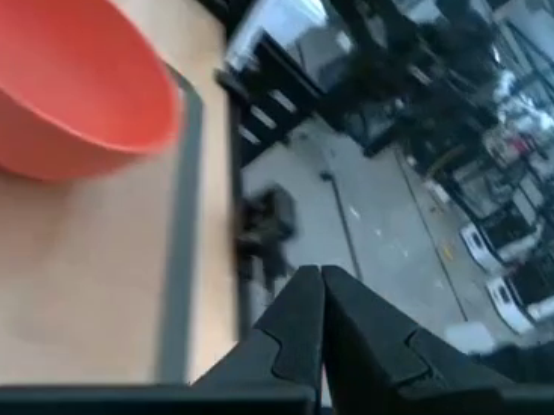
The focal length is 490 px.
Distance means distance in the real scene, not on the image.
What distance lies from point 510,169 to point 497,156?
136 mm

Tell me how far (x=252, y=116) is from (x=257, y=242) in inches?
17.23

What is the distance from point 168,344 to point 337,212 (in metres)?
2.265

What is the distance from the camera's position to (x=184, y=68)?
1.983 ft

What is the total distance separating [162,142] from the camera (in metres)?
0.302

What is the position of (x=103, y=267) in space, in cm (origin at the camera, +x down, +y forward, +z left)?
(3.9, 31.5, 11.2)

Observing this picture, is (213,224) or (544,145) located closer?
(213,224)

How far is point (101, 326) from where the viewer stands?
28.7cm

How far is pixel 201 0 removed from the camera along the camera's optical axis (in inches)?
30.46

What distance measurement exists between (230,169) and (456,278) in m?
3.072

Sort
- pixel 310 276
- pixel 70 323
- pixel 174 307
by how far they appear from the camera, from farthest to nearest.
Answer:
pixel 174 307
pixel 70 323
pixel 310 276

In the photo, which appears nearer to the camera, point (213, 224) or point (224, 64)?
point (213, 224)

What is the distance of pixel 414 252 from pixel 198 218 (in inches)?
107.90

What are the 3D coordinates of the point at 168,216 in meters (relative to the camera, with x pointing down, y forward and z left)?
(0.007, 0.404, 0.090)

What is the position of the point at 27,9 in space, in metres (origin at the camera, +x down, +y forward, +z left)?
(-0.126, 0.310, 0.159)

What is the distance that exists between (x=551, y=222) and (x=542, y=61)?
1.121 meters

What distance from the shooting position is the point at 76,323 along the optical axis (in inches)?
10.81

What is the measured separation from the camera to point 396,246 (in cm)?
277.3

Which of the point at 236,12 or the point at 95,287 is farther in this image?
the point at 236,12

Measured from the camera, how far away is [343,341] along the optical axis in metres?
0.081

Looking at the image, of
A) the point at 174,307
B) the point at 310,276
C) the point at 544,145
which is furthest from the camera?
the point at 544,145

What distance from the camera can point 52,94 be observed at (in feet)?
1.092

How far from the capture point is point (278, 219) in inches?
16.17
